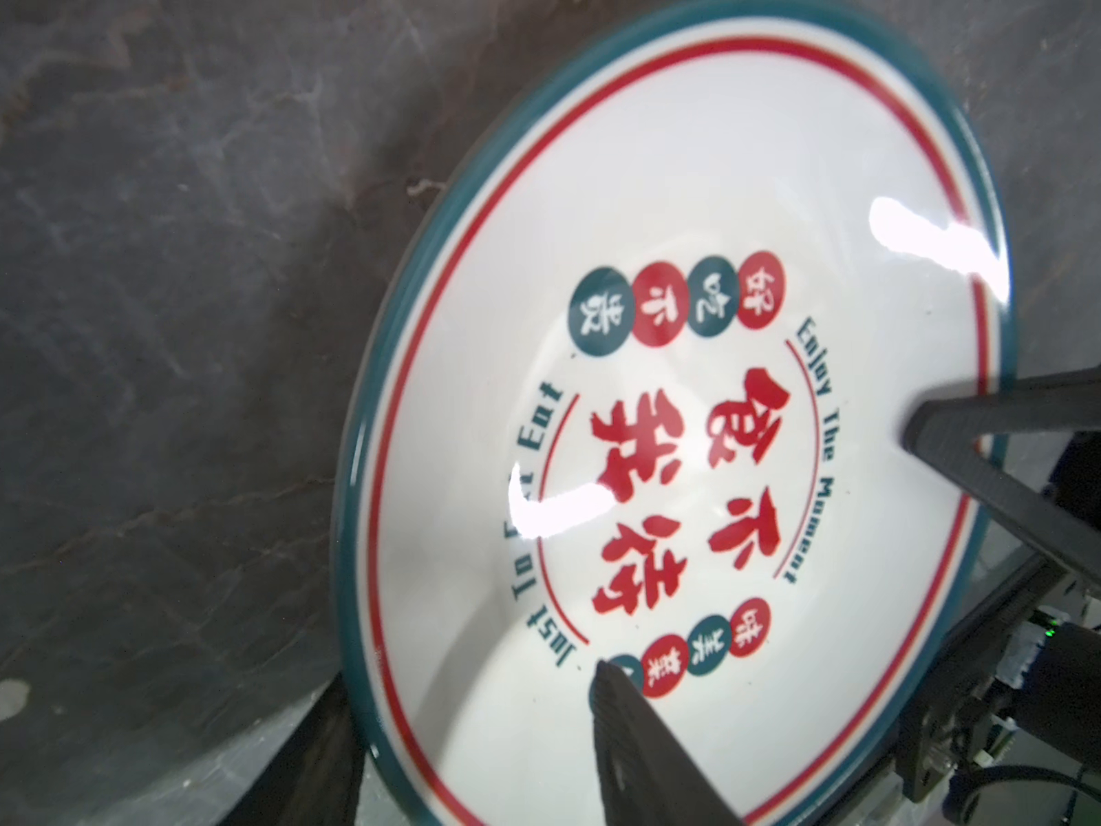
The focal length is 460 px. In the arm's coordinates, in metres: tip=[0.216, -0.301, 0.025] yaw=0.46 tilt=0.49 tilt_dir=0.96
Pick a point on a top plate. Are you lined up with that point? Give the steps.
Top plate: at (702, 277)
Spot straight below the gripper: (463, 661)
Error right in the image ≈ 0.063 m
Error up in the image ≈ 0.077 m
Image right, in the arm's axes = (cos(yaw), sin(yaw)) = (cos(0.46), sin(0.46)) = (0.896, 0.444)
Image up, in the arm's axes = (-sin(yaw), cos(yaw)) = (-0.444, 0.896)
Move = error right * image right + error up * image up = 0.063 * (0.896, 0.444) + 0.077 * (-0.444, 0.896) = (0.022, 0.097) m
Goal = tip + move = (0.216, -0.301) + (0.022, 0.097) = (0.238, -0.204) m
Length of the move = sqrt(0.022^2 + 0.097^2) = 0.099 m
Lined up (within 0.02 m)? 0.099 >= 0.02, so no
